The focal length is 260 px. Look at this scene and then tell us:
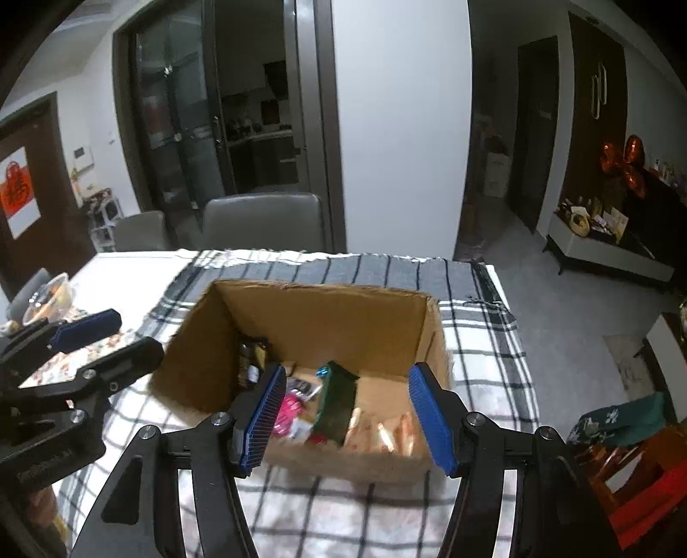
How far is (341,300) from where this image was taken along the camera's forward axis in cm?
24.9

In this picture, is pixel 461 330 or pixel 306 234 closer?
pixel 461 330

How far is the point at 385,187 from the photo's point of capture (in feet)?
3.91

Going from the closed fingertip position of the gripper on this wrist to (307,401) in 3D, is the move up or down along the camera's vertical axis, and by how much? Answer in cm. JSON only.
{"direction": "down", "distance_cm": 8.7}

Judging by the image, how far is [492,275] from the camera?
0.48 meters

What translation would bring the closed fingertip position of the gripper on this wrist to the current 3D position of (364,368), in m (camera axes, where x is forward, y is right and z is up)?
(0.192, 0.020, -0.054)

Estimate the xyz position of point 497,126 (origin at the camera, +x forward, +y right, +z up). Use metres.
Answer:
(2.357, 1.839, 2.071)

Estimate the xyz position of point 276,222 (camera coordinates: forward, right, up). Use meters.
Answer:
(0.619, -0.175, 0.180)

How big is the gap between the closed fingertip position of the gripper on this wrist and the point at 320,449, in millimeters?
56

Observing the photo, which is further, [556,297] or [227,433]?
[556,297]

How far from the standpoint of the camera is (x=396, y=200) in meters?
1.23

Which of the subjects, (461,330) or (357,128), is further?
(357,128)

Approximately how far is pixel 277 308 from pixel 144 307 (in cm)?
43.7

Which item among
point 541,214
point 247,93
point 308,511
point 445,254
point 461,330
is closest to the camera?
point 308,511

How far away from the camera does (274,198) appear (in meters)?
0.61

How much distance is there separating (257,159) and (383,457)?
3620mm

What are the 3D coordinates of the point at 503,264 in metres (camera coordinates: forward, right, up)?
(1.749, 1.185, 0.236)

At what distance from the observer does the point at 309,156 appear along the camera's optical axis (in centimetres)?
133.5

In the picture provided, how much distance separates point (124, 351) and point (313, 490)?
0.24 m

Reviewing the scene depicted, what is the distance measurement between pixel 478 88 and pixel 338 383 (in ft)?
12.13

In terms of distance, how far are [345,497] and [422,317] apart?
208 mm

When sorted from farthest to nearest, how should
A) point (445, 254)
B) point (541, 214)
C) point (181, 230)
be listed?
point (541, 214) → point (181, 230) → point (445, 254)

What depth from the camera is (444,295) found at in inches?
17.89

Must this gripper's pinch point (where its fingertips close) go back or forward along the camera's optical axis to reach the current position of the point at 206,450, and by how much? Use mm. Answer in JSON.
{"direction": "back", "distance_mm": 71}

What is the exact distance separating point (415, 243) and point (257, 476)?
131.6 centimetres

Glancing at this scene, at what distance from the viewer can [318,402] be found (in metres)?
0.27

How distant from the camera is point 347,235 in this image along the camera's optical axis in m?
1.41
